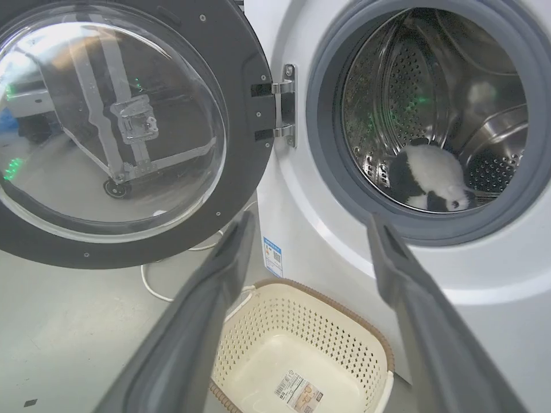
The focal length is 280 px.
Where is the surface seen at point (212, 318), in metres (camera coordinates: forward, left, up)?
(0.073, 0.016, -0.028)

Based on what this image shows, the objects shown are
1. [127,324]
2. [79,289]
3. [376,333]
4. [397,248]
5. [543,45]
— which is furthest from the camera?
[79,289]

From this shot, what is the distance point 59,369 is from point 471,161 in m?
1.021

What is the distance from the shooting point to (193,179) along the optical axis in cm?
39.2

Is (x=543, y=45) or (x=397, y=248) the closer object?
(x=397, y=248)

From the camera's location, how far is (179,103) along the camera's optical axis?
0.355 metres

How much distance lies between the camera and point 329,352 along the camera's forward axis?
57.2 cm

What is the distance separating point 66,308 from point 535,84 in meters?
1.014

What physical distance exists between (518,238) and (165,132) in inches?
17.25

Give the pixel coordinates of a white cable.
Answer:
[164, 298]

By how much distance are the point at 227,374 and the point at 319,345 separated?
192 mm

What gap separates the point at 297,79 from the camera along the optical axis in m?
0.457

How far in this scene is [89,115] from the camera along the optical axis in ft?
1.124

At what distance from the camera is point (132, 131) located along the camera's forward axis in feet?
1.174

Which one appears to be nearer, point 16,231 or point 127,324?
point 16,231

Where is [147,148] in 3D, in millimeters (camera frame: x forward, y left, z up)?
(368, 160, 73)

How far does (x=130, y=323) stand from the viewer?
0.709 metres

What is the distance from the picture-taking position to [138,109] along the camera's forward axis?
0.350 m
